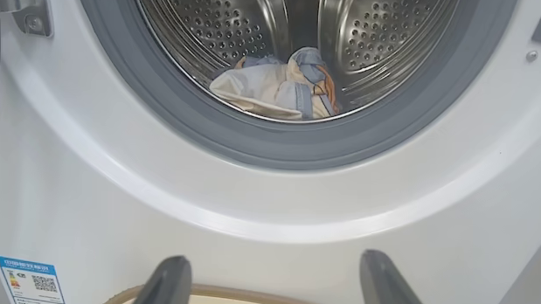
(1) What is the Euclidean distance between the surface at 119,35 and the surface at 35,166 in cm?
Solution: 14.6 cm.
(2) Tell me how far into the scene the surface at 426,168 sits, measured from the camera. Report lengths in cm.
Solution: 37.7 cm.
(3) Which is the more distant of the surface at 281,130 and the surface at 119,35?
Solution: The surface at 281,130.
